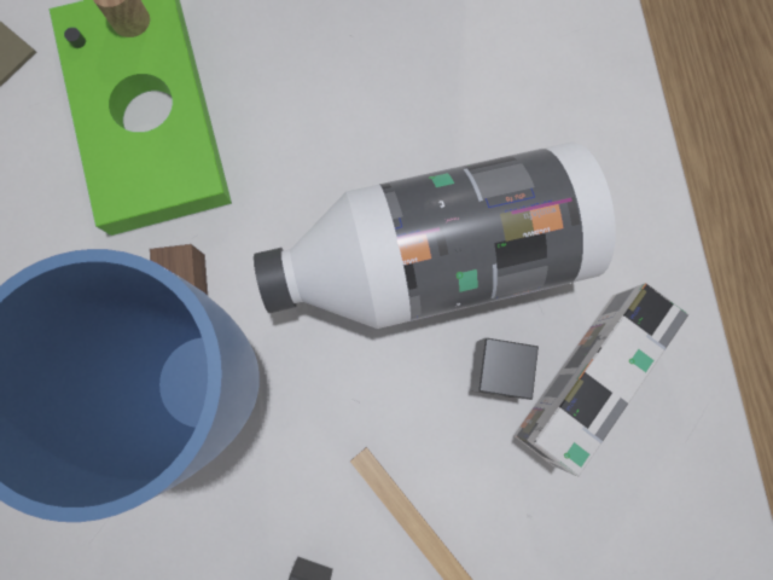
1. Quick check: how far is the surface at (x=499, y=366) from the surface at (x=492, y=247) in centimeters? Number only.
6
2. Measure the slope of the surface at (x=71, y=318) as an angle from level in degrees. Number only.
86
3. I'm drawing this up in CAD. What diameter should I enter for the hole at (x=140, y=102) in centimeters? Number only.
3
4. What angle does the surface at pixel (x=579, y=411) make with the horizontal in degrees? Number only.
0
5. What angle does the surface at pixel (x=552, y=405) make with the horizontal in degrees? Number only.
89
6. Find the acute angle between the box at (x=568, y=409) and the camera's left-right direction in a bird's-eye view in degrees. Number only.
52
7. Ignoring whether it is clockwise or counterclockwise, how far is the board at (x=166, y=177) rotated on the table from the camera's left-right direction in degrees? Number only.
74
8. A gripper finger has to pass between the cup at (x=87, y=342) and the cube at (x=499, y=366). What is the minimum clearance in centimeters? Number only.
10
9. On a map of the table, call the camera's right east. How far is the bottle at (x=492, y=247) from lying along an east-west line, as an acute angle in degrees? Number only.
13
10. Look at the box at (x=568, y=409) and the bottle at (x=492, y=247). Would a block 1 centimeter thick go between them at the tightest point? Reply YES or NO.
YES
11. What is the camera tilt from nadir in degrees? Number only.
10
